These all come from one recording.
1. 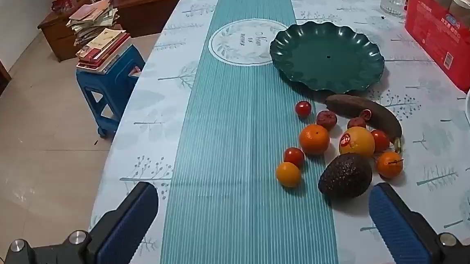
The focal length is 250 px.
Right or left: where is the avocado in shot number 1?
right

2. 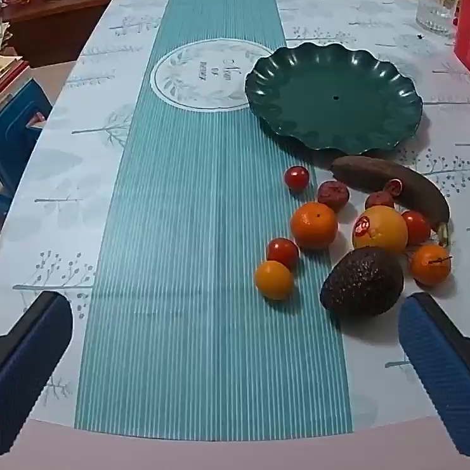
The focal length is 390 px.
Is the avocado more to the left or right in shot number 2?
right

